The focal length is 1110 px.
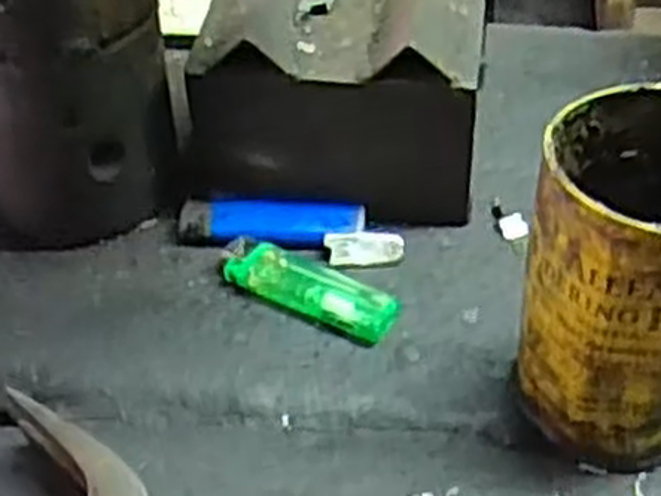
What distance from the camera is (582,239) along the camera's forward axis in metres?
0.334

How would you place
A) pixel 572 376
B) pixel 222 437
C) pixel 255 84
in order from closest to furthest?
pixel 572 376
pixel 222 437
pixel 255 84

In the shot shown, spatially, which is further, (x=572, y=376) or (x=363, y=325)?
(x=363, y=325)

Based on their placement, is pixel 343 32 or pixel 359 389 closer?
pixel 359 389

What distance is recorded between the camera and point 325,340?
0.443 meters

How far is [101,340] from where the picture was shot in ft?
1.481

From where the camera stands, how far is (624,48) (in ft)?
1.903

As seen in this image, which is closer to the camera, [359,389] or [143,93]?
[359,389]

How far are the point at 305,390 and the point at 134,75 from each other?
0.148 m

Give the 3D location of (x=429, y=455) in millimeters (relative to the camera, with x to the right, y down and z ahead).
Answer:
(36, 76, 400)

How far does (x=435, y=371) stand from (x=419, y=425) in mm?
28

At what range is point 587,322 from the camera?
0.351m

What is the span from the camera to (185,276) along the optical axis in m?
0.476

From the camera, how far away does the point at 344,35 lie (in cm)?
47.5

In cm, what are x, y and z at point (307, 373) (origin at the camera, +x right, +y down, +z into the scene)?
(-0.9, 4.9, 43.1)

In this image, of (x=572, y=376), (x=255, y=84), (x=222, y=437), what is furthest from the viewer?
(x=255, y=84)

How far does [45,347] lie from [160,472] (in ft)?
0.271

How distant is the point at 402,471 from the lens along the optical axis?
0.394 meters

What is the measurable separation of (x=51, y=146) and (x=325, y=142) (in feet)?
0.369

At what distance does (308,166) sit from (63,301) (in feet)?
0.390

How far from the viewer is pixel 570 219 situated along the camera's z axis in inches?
13.26

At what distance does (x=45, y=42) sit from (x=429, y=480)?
0.219m

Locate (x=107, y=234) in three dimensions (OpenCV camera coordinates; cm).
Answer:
(-9.7, -0.5, 49.2)
